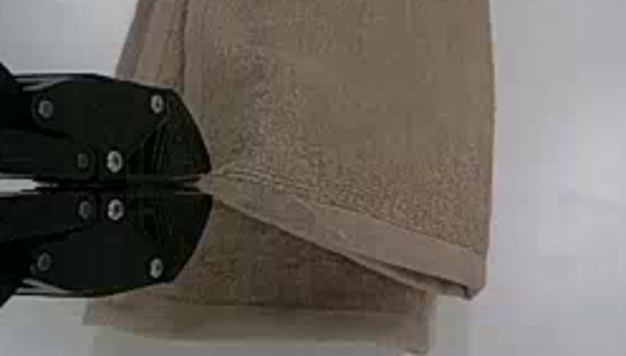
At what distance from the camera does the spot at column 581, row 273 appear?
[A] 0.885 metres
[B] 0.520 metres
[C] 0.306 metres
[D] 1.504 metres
C
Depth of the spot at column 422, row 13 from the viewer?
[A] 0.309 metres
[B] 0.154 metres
A
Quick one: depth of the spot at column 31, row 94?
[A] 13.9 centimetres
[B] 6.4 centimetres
A
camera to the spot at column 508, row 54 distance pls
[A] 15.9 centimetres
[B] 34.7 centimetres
B
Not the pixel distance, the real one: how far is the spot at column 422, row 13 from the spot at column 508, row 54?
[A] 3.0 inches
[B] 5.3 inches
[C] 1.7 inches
A
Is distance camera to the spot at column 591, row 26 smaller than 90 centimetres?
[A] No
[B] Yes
B
